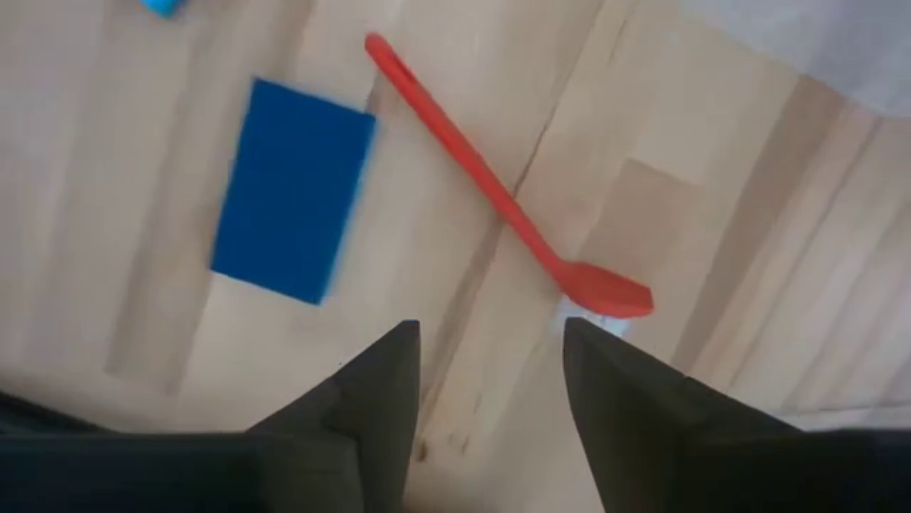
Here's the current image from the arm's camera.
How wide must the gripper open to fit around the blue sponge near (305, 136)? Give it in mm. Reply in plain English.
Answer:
The blue sponge near (305, 136) is roughly 63 mm across.
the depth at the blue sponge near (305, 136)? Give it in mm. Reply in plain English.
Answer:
The camera sees the blue sponge near (305, 136) at a depth of 231 mm.
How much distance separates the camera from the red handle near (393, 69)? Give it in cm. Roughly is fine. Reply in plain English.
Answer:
From the viewpoint of this photo, the red handle near (393, 69) is 23 cm away.
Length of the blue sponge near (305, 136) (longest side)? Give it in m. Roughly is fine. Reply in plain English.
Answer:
End to end, the blue sponge near (305, 136) spans about 0.10 m.
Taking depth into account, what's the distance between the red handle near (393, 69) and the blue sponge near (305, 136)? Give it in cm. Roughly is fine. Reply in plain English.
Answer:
In the real scene, the red handle near (393, 69) and the blue sponge near (305, 136) are separated by 6 cm, point to point.
